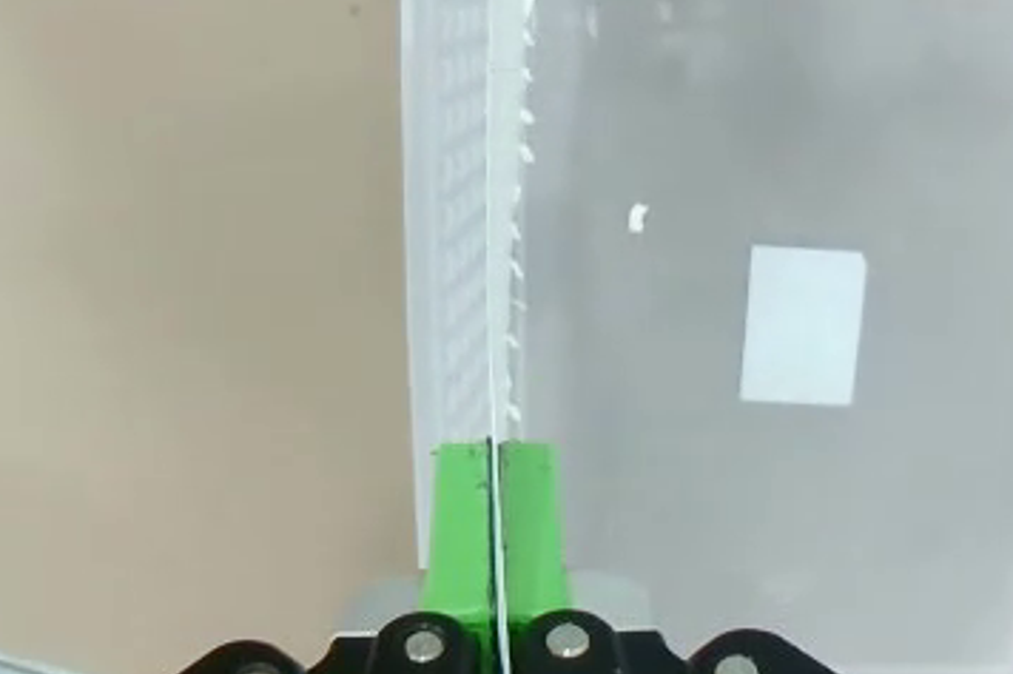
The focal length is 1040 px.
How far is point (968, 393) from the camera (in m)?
0.310
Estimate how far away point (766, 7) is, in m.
0.284
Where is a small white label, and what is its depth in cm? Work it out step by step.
Pixel: (803, 325)
Endpoints: (747, 322), (861, 331)
Apparent size = sqrt((861 - 747)^2 + (331 - 322)^2) = 114 px
Actual size: about 3.5 cm
Distance from the camera = focal length * actual size / apparent size = 1040 * 3.5 / 114 = 31.9 cm
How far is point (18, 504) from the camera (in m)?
0.361
